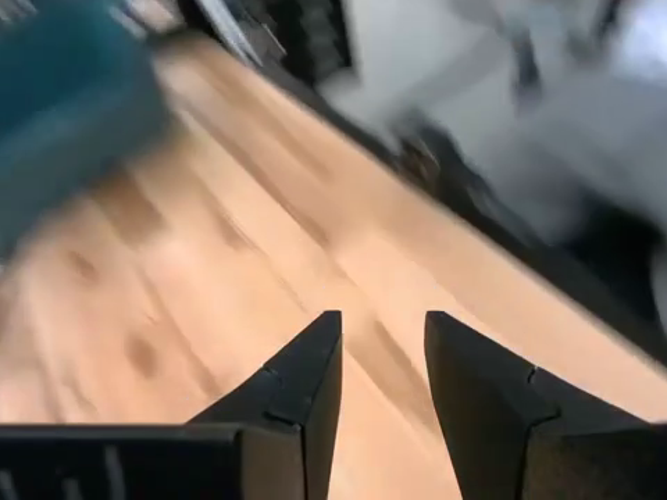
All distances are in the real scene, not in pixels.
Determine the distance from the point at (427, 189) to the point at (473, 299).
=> 10.6 centimeters
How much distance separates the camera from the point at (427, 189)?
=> 37.4 centimeters
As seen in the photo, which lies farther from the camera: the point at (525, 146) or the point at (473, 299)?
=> The point at (525, 146)
